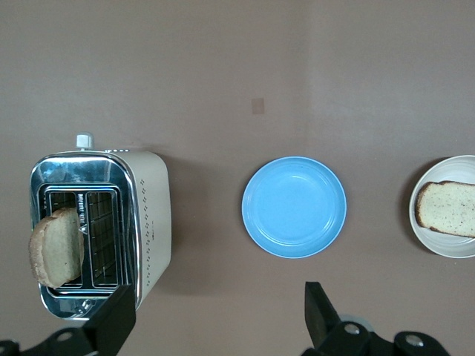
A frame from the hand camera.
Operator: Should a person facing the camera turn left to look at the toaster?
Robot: no
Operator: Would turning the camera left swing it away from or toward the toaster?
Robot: toward
